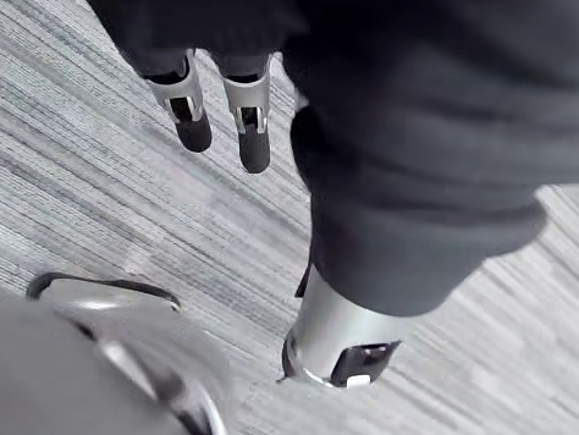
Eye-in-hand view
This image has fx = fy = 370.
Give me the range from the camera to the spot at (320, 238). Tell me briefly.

The spot at (320, 238) lies at roughly 98 mm from the camera.

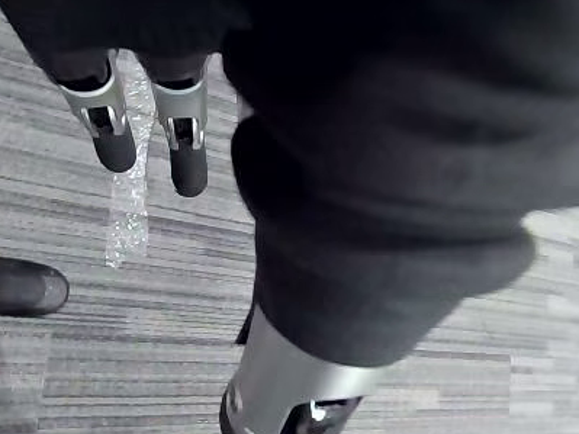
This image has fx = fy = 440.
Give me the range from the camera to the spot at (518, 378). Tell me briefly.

The spot at (518, 378) lies at roughly 988 mm from the camera.

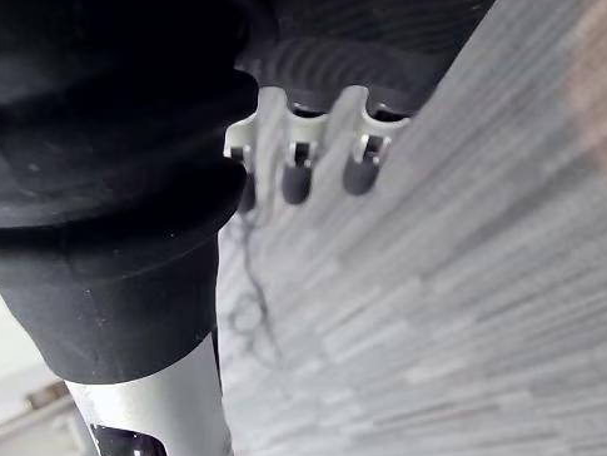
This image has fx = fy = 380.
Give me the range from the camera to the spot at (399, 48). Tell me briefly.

The spot at (399, 48) lies at roughly 104 mm from the camera.

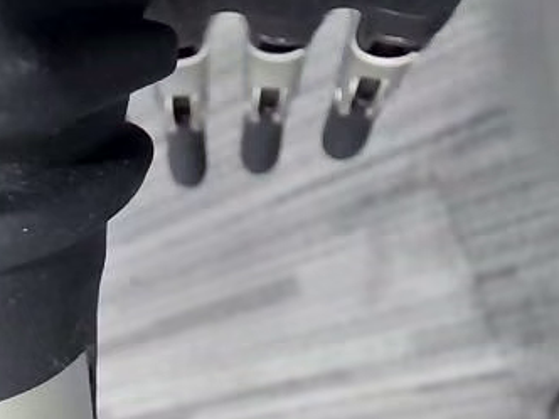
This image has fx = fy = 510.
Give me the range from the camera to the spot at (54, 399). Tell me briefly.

The spot at (54, 399) lies at roughly 114 mm from the camera.

